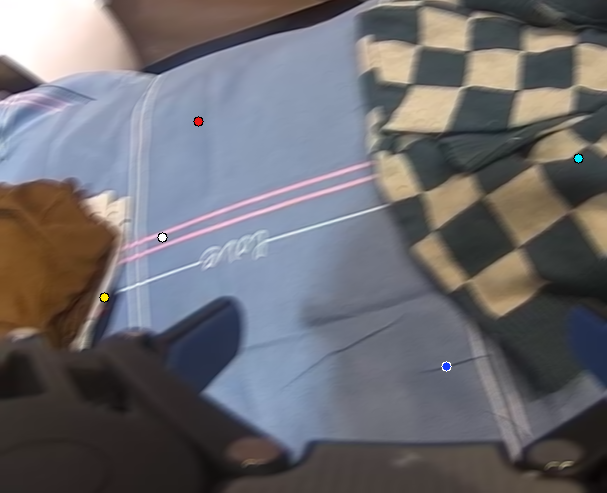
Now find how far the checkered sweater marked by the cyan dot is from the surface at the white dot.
36.1 centimeters
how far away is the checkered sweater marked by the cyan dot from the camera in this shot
31.6 centimeters
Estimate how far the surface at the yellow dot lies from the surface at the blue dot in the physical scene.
30.2 centimeters
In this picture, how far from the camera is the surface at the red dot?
49.6 centimeters
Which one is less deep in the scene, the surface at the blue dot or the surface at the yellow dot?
the surface at the blue dot
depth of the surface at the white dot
46.4 centimeters
